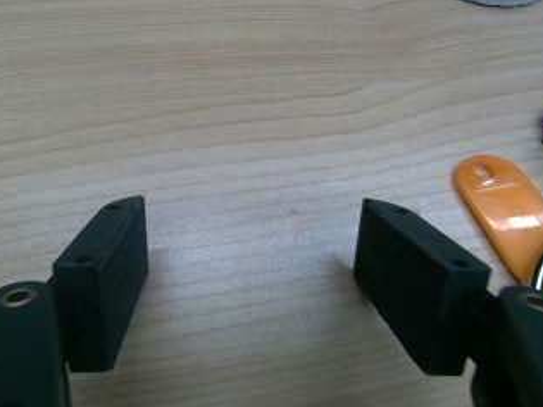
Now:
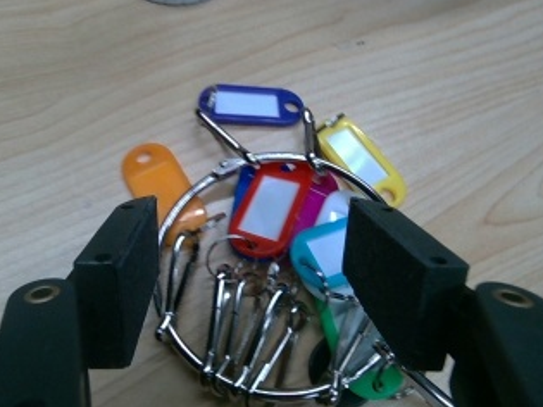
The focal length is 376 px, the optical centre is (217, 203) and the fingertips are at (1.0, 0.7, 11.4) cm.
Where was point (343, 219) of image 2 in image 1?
out of view
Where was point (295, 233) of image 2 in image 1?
out of view
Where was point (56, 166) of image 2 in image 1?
[371, 157]
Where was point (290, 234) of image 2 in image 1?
out of view
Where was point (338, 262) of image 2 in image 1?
out of view
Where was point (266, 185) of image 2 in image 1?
out of view
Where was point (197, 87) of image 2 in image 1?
[532, 101]
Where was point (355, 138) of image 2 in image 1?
out of view
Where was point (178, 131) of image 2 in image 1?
[518, 149]
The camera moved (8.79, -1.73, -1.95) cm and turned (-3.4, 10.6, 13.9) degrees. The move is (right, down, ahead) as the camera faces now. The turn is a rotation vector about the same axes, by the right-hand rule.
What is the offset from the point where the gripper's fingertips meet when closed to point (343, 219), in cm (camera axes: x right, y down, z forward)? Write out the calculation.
In image 1: out of view, so can't triangulate
Depth: about 12.8 cm
Right of the camera = (x - centre x) * depth / focal length = (343 - 217) * 12.8 / 376 = 4.3 cm
Down from the camera = (y - centre y) * depth / focal length = (219 - 203) * 12.8 / 376 = 0.5 cm
From the fingertips = (right, down, depth) - fingertips = (4.3, 0.5, 12.8) - (1.0, 0.7, 11.4) = (3.3, -0.2, 1.4) cm
Between the fingers? maybe
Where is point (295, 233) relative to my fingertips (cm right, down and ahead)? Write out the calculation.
In image 1: out of view, so can't triangulate
Depth: about 13.5 cm
Right of the camera = (x - centre x) * depth / focal length = (295 - 217) * 13.5 / 376 = 2.8 cm
Down from the camera = (y - centre y) * depth / focal length = (233 - 203) * 13.5 / 376 = 1.1 cm
From the fingertips = (right, down, depth) - fingertips = (2.8, 1.1, 13.5) - (1.0, 0.7, 11.4) = (1.8, 0.4, 2.1) cm
Between the fingers? no
